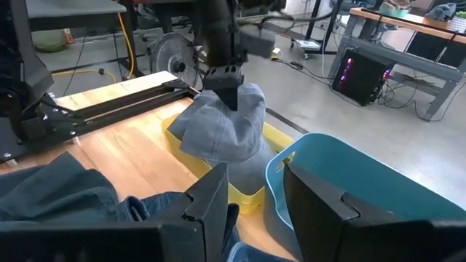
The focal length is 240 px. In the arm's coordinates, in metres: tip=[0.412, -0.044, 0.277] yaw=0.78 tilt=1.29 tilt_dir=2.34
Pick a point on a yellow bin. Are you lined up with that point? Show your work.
Yellow bin: pixel (279, 140)
Where the gripper would land if lowered straight down: below the image
Offset right in the image ~ 0.092 m
Offset up in the image ~ 0.331 m
Image right, in the arm's axes = (cos(yaw), sin(yaw)) = (cos(0.78), sin(0.78)) = (0.711, 0.703)
Image up, in the arm's axes = (-sin(yaw), cos(yaw)) = (-0.703, 0.711)
Move = offset right * image right + offset up * image up = 0.092 * (0.711, 0.703) + 0.331 * (-0.703, 0.711) = (-0.167, 0.300) m
Goal = tip + move = (0.412, -0.044) + (-0.167, 0.300) = (0.245, 0.256) m
Length of the move = sqrt((-0.167)**2 + 0.300**2) = 0.343 m
Lined up (within 0.02 m)? 0.343 >= 0.02, so no
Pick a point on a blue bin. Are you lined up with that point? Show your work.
Blue bin: pixel (325, 156)
Where the gripper would land if lowered straight down: below the image
Offset right in the image ~ 0.166 m
Offset up in the image ~ 0.254 m
Image right, in the arm's axes = (cos(yaw), sin(yaw)) = (cos(0.78), sin(0.78)) = (0.711, 0.703)
Image up, in the arm's axes = (-sin(yaw), cos(yaw)) = (-0.703, 0.711)
Move = offset right * image right + offset up * image up = 0.166 * (0.711, 0.703) + 0.254 * (-0.703, 0.711) = (-0.061, 0.297) m
Goal = tip + move = (0.412, -0.044) + (-0.061, 0.297) = (0.351, 0.253) m
Length of the move = sqrt((-0.061)**2 + 0.297**2) = 0.303 m
Lined up (within 0.02 m)? 0.303 >= 0.02, so no
